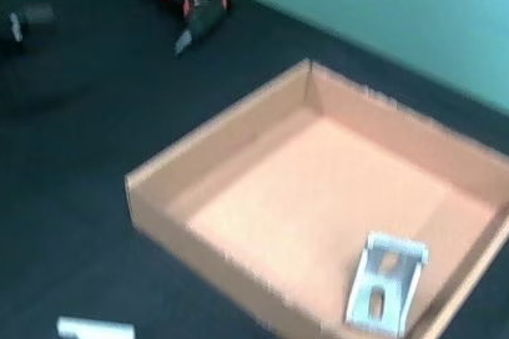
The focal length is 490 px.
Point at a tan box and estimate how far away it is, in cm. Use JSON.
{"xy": [267, 200], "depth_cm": 36.1}
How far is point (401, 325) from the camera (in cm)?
28.9
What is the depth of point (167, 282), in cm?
31.3
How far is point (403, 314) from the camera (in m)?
0.29
